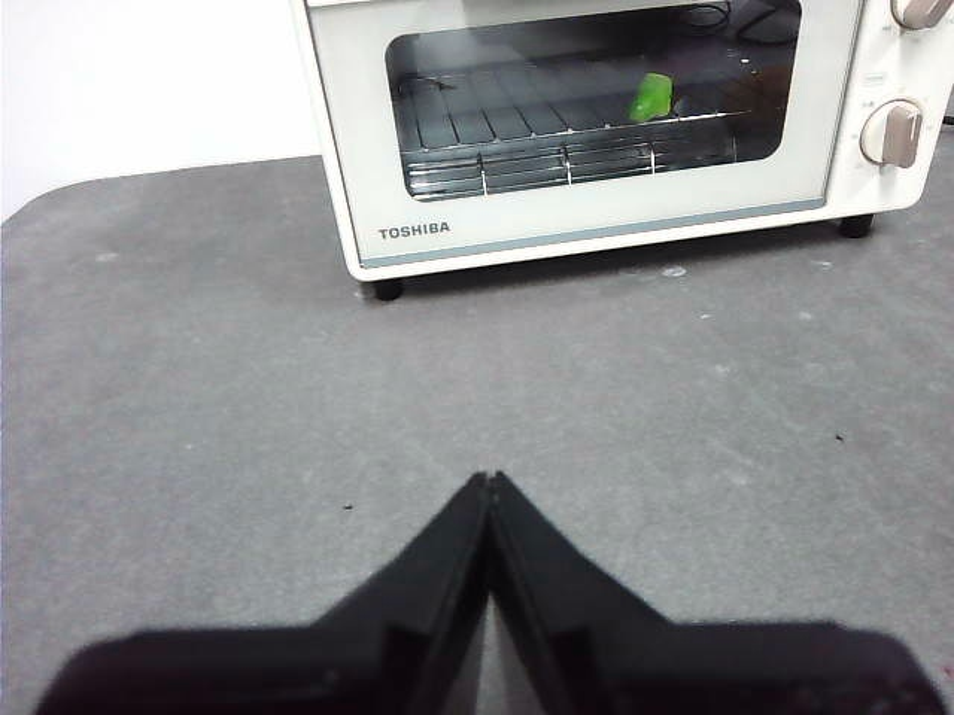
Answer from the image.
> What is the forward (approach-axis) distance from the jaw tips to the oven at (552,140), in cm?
Roughly 29.8 cm ahead of the tips.
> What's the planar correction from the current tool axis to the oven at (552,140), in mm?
Move the gripper 35 mm right and 52 mm up.
